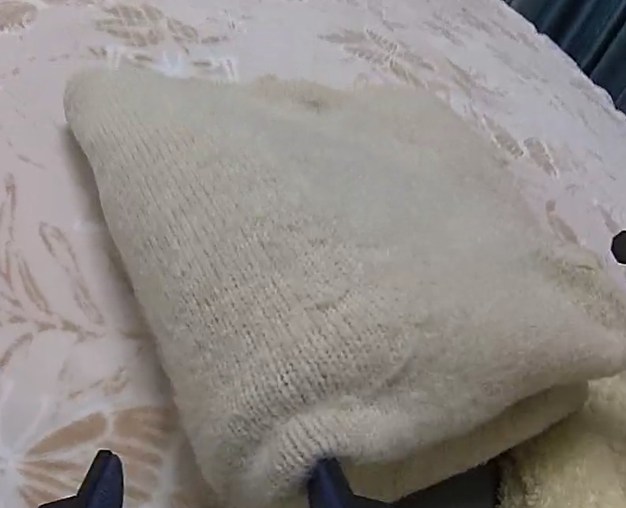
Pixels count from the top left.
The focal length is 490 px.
What's the camera depth reading for point (217, 35)? Tell me briefly.
The depth of point (217, 35) is 44.1 cm.
What distance is the knit at pixel (342, 263) from the camera at? Tell me briefly.
Relative to the camera, the knit at pixel (342, 263) sits at a depth of 17.3 cm.
From the camera's viewpoint, is point (529, 465) closer in than point (208, 157)?
no
Point (80, 57) and point (234, 144): which one is nearer to the camera? Tell me briefly.
Of point (80, 57) and point (234, 144), nearest the camera position is point (234, 144).
Need depth of point (451, 344) from the camera. Tell me briefly.
The camera sees point (451, 344) at a depth of 15.9 cm.
is point (15, 39) further away than 68 cm from cam
no
